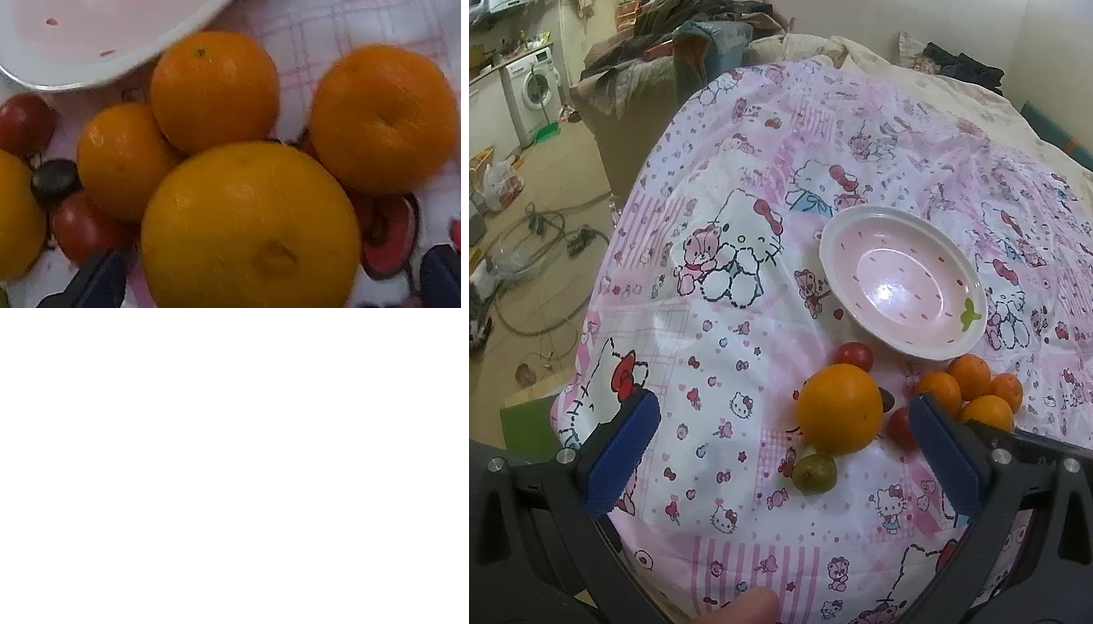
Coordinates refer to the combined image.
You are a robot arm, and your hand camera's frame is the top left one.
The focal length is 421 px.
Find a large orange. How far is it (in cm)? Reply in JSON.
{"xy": [249, 245], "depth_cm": 9.8}
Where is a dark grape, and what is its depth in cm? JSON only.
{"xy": [54, 179], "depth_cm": 16.6}
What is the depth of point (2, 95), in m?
0.199
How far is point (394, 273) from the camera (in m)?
0.117
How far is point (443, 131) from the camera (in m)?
0.110
